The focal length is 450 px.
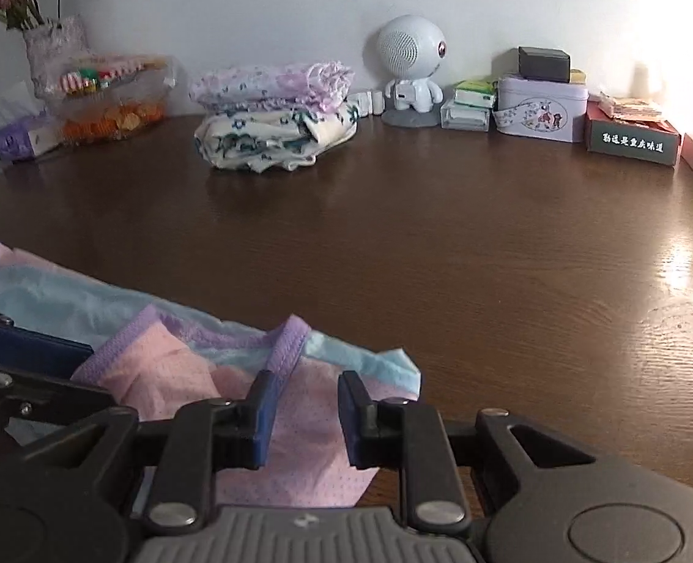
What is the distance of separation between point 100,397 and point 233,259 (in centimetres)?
16.8

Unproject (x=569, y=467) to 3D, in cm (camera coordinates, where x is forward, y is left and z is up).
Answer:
(6.6, -3.8, -3.1)

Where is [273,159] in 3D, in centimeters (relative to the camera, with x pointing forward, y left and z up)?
(42.6, 6.9, 11.7)

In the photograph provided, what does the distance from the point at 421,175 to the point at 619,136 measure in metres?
0.23

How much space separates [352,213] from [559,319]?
0.18m

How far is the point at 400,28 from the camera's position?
0.47 metres

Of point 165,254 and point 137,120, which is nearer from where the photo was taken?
point 165,254

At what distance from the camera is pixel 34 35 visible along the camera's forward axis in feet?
2.04

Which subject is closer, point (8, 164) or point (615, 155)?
point (615, 155)

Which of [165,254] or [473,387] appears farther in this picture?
[165,254]

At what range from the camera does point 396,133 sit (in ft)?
1.66

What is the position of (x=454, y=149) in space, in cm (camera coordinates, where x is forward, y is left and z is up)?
(45.1, -11.3, 13.6)

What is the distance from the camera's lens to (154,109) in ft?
2.21

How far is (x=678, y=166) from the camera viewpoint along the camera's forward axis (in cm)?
39.1

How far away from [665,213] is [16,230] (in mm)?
640

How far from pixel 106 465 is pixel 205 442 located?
0.062 feet

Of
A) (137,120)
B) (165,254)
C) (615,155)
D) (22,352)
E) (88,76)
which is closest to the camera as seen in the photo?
(22,352)

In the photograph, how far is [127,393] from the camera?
0.552ft

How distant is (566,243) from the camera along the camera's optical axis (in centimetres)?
28.9

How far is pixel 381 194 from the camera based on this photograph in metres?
0.37

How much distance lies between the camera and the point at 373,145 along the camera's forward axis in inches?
18.80

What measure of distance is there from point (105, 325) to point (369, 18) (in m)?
0.51

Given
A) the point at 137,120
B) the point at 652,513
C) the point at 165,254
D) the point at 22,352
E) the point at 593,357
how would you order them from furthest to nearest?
the point at 137,120 > the point at 165,254 > the point at 593,357 > the point at 22,352 > the point at 652,513
